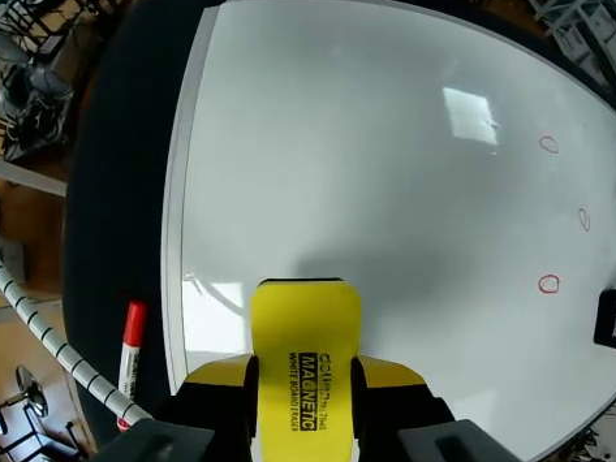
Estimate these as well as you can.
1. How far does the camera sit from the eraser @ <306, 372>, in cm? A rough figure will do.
About 10 centimeters
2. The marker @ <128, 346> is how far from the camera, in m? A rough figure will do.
About 0.17 meters
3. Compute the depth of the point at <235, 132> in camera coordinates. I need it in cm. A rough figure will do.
About 20 centimeters
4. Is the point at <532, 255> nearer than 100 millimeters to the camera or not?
Nope
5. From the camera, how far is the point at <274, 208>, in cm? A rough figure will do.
About 19 centimeters
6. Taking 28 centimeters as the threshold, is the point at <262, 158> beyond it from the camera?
Nope
